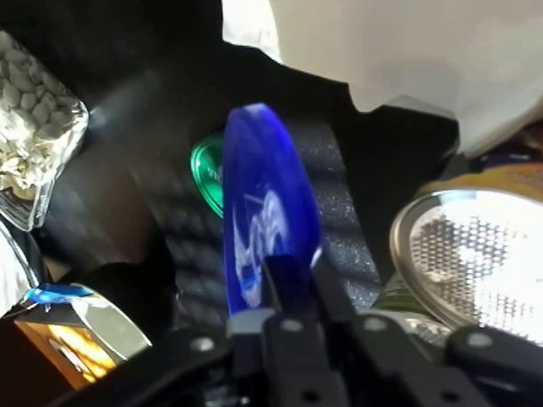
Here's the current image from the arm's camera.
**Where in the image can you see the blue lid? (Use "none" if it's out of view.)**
<265, 203>

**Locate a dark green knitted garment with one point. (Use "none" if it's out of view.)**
none

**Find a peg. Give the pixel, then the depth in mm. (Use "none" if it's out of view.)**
none

